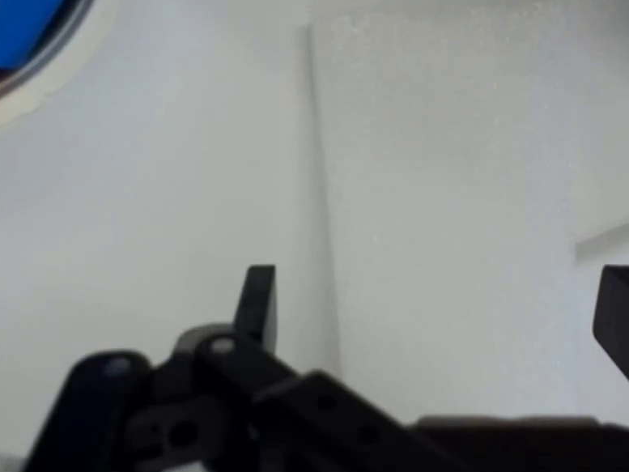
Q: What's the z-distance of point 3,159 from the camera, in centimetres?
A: 23.4
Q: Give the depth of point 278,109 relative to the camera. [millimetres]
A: 254
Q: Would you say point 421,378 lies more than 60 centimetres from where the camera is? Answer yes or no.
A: no
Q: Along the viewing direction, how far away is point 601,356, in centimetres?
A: 33.0
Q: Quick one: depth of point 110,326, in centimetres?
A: 26.1
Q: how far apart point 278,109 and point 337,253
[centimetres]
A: 7.1
